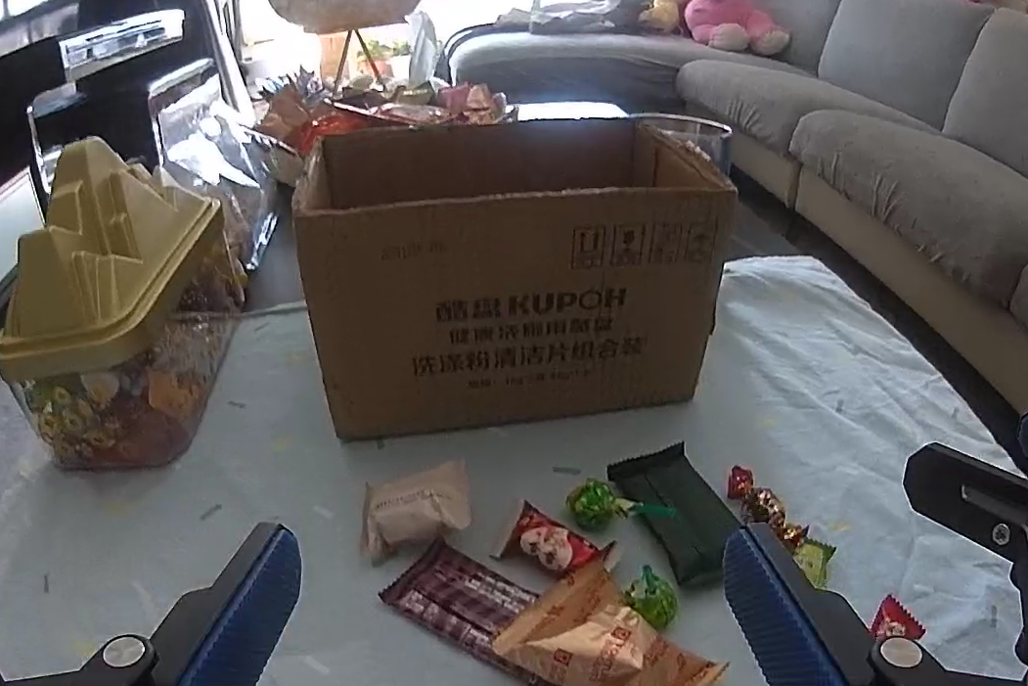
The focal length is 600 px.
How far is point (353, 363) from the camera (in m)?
0.319
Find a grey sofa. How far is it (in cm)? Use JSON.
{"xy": [1006, 141], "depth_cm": 107.0}
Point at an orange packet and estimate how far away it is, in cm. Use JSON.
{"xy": [597, 640], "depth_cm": 21.1}
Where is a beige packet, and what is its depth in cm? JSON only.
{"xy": [415, 503], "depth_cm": 27.8}
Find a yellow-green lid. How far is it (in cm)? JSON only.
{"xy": [116, 308], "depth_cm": 28.6}
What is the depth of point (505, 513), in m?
0.313
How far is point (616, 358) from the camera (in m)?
0.347
